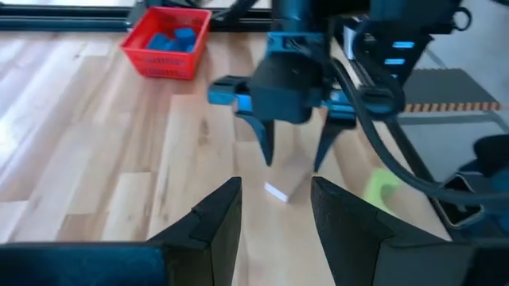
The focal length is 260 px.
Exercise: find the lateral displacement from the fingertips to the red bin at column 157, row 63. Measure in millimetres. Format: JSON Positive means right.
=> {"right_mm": -164}
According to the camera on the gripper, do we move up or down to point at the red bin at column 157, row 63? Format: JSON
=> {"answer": "up"}
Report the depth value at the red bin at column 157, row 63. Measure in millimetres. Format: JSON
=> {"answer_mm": 398}
